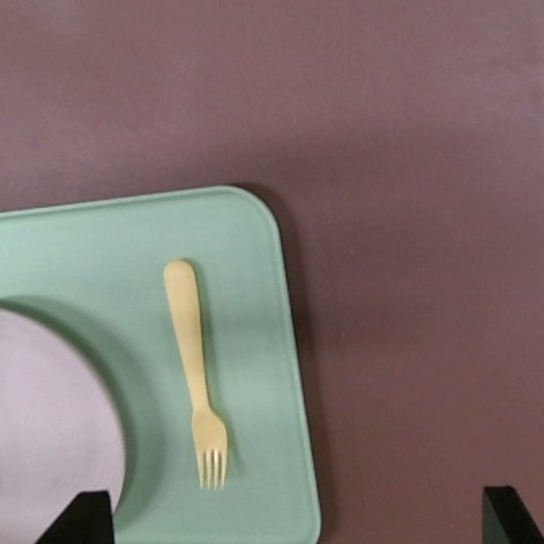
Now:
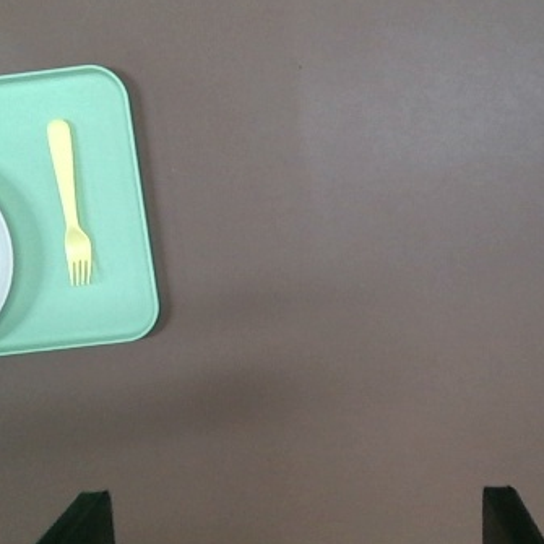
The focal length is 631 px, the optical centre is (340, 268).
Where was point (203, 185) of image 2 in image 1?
[387, 359]
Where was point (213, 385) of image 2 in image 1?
out of view
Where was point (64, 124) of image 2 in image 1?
[186, 265]
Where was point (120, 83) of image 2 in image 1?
[265, 208]
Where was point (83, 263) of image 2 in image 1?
[216, 454]
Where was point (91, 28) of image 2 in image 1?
[223, 126]
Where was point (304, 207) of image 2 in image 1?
[542, 397]
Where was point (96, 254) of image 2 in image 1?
[234, 441]
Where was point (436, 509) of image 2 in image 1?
out of view
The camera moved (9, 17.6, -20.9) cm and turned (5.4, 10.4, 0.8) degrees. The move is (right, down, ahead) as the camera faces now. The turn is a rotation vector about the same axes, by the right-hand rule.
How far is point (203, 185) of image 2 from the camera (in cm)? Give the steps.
Same point in image 1: (387, 359)
Lens distortion: small
With the camera's turn undone = (387, 359) rotated by (-5.4, -10.4, -0.8) degrees = (274, 421)
Parallax in y = 421 - 185 = 236 px
Pixels from centre = 421 - 268 = 153 px
Depth = (focal length * move down - pixels from centre * move ahead) / parallax = (631 * 17.6 - 153 * (-20.9)) / 236 = (11105.6 - (-3197.7)) / 236 = 14303.3 / 236 = 60.6 cm
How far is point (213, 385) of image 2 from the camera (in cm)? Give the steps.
Same point in image 1: out of view, so can't triangulate
Estimated depth ≈ 62.8 cm
